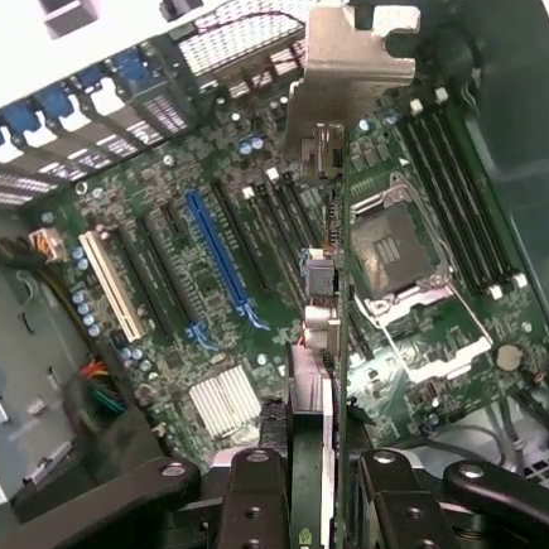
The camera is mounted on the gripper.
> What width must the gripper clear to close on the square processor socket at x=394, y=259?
~46 mm
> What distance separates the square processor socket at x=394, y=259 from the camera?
~375 mm
